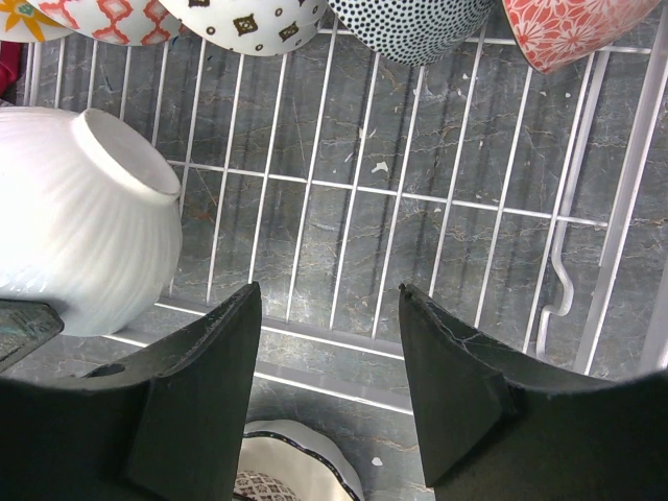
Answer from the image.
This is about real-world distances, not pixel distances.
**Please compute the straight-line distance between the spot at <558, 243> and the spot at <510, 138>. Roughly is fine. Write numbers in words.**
three inches

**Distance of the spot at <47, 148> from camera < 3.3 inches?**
nope

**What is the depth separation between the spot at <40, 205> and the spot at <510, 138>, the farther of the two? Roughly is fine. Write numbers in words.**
four inches

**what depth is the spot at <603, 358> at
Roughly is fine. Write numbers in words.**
ten inches

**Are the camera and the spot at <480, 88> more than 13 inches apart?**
nope

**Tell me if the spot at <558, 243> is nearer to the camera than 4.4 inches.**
nope

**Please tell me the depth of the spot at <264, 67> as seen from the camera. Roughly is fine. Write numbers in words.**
eleven inches

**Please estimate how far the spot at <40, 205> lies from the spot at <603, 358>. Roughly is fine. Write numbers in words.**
twelve inches

